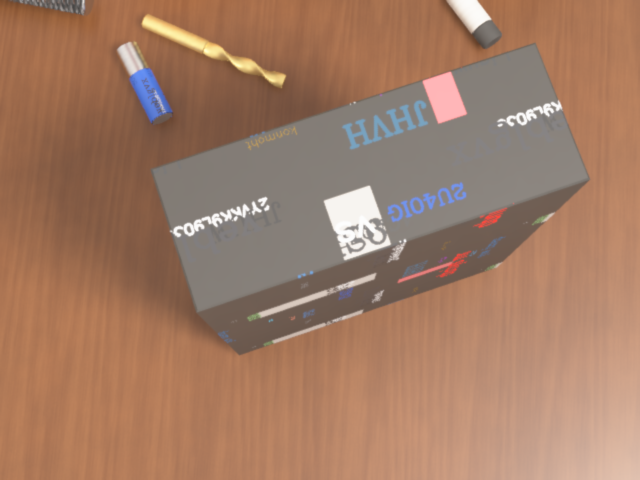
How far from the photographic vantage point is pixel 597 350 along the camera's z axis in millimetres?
601

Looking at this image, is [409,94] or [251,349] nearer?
[409,94]

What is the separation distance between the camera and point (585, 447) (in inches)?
23.28

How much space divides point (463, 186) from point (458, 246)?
0.07 metres

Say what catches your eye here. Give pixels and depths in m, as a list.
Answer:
- battery (144, 83): 0.616 m

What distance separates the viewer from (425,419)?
0.59 meters

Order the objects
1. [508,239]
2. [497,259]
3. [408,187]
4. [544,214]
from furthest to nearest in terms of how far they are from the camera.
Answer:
[497,259]
[508,239]
[544,214]
[408,187]

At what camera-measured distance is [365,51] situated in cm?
63.5

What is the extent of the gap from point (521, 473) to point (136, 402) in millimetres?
223

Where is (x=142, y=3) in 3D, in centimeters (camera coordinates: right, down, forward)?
(-10.9, -14.6, 64.0)

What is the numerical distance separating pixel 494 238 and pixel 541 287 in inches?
5.72

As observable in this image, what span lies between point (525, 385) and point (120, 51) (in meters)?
0.31

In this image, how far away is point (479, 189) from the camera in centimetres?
39.7

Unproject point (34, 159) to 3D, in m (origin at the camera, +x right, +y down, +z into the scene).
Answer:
(-0.171, -0.048, 0.622)

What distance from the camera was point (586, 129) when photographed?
2.053 feet

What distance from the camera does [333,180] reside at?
39.8 centimetres

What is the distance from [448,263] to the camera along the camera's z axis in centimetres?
50.9

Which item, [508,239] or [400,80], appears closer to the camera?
[508,239]
